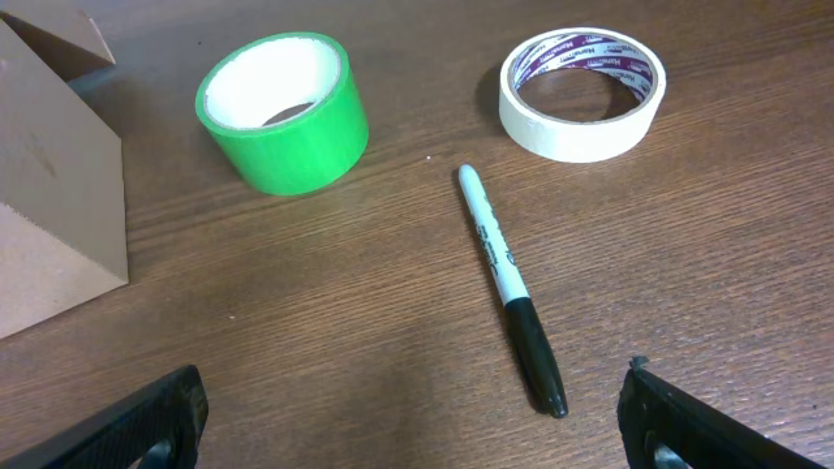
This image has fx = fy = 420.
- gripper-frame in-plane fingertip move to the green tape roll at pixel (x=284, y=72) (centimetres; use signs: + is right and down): (-8.5, -5.3)
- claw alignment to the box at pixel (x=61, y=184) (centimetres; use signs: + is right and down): (-18.4, -0.4)
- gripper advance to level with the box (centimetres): 13.6
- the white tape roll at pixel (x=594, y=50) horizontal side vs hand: right
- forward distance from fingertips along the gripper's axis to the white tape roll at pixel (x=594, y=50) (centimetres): 21.7
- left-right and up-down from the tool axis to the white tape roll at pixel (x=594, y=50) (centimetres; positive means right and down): (11.3, -6.6)
